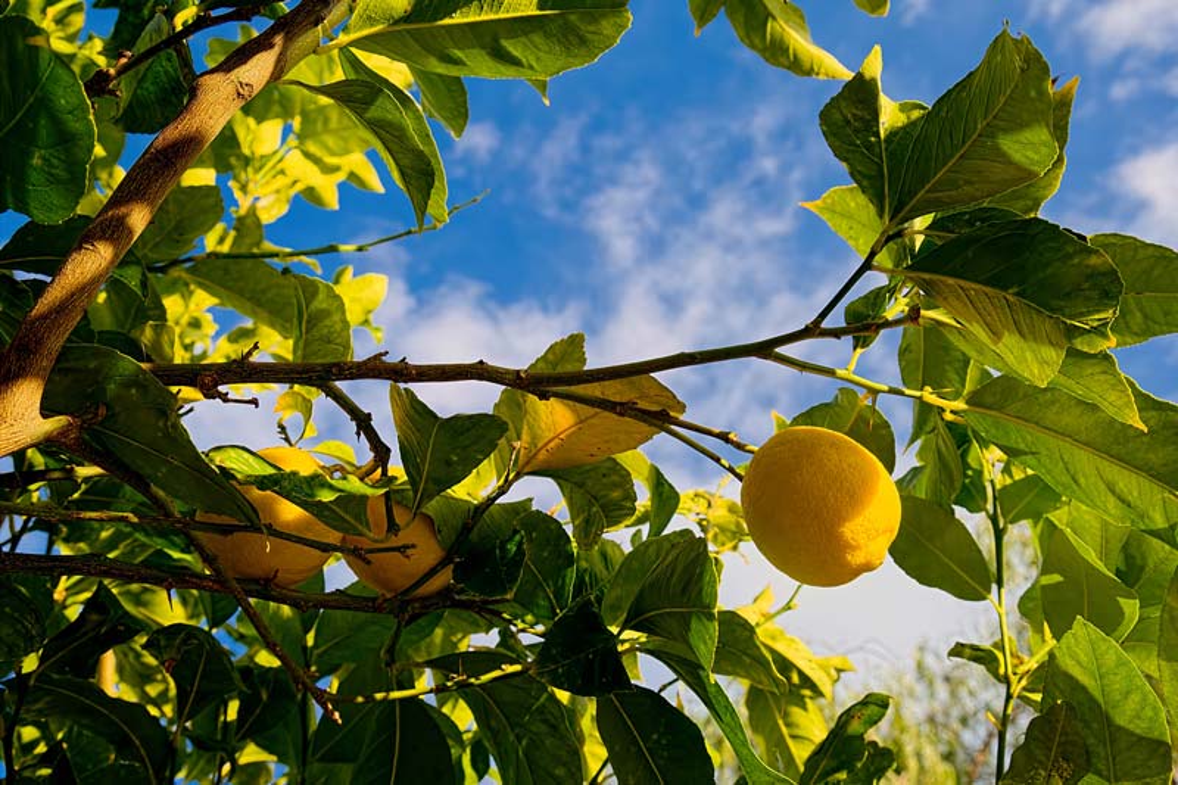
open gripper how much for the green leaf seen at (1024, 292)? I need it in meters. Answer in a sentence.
It's about 0.060 m across.
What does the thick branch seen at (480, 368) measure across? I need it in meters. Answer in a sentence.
I'd put it at 0.007 m.
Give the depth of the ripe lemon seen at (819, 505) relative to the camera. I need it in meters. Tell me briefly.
About 0.736 m.
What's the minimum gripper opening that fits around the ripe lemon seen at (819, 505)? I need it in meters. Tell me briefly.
About 0.070 m.
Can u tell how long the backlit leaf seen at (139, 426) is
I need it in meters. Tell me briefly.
0.099 m or so.
